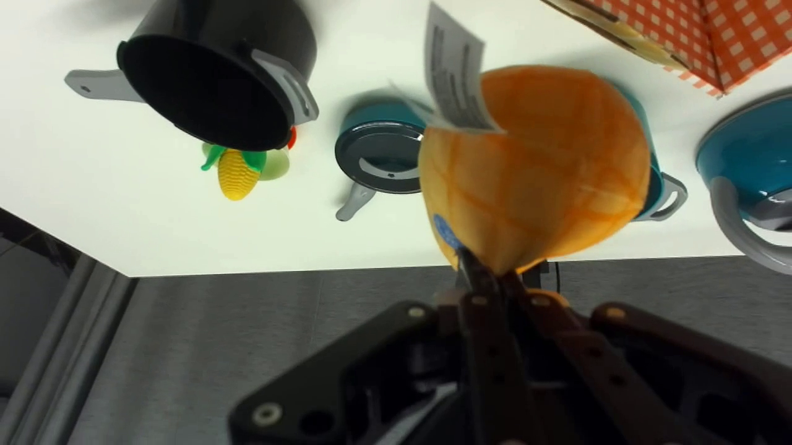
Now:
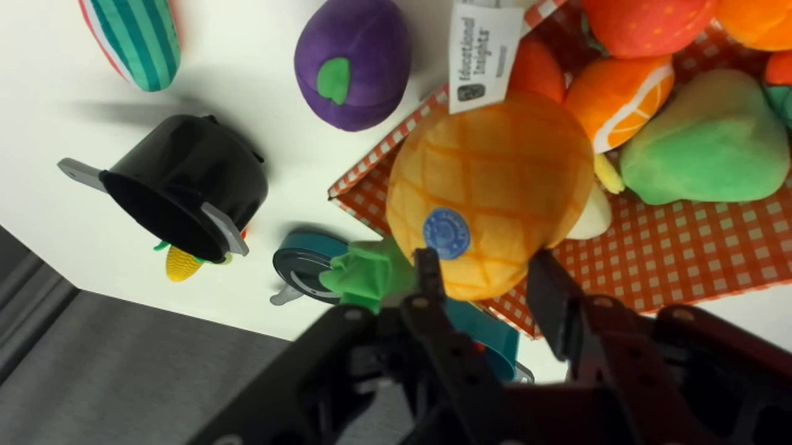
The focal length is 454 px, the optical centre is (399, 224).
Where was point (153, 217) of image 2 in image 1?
[192, 115]
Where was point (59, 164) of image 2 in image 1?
[67, 79]
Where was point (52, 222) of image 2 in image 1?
[82, 200]
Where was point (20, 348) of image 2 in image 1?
[92, 364]
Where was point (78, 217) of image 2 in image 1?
[107, 183]
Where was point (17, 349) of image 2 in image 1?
[90, 365]
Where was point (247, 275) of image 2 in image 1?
[305, 194]
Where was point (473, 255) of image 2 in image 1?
out of view
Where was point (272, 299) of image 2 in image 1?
[338, 214]
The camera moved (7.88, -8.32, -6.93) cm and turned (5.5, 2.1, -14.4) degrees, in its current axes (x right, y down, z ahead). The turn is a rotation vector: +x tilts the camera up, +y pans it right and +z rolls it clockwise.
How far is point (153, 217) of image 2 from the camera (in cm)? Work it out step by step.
Match in image 1: (192, 115)
Lens distortion: small
Corrected for the turn = (192, 115) rotated by (-5.5, -2.1, 14.4) degrees = (205, 109)
Shift in y = 109 - 217 = -108 px
Pixels from centre = 109 - 224 = -115 px
Depth = (focal length × move down - pixels from centre × move ahead) / shift = (454 × (-8.32) - (-115) × (-6.93)) / (-108) = (-3777.28 - 796.95) / (-108) = -4574.23 / (-108) = 42.4 cm
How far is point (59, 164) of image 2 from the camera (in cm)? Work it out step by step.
Match in image 1: (67, 79)
Lens distortion: small
Corrected for the turn = (67, 79) rotated by (-5.5, -2.1, 14.4) degrees = (94, 44)
Shift in y = 44 - 164 = -120 px
Pixels from centre = 44 - 224 = -180 px
Depth = (focal length × move down - pixels from centre × move ahead) / shift = (454 × (-8.32) - (-180) × (-6.93)) / (-120) = (-3777.28 - 1247.4) / (-120) = -5024.68 / (-120) = 41.9 cm
